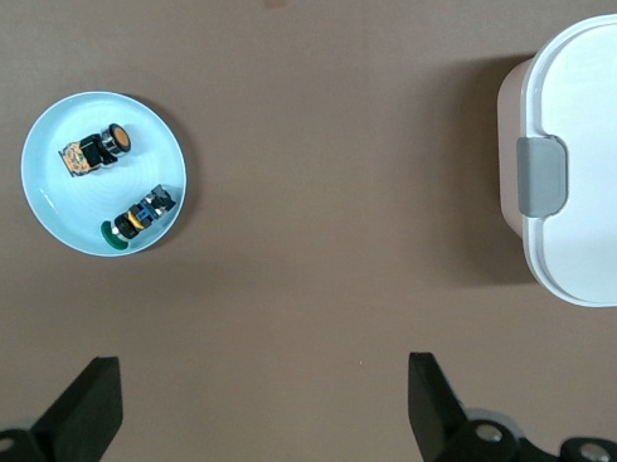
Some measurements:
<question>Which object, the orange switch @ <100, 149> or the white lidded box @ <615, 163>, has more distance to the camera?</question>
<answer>The orange switch</answer>
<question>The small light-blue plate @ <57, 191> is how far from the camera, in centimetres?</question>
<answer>55.7 cm</answer>
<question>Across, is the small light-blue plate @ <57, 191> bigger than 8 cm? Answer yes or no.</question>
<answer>Yes</answer>
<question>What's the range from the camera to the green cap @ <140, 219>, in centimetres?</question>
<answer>52.4 cm</answer>
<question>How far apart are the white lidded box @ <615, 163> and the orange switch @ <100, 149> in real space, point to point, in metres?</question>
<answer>0.481 m</answer>
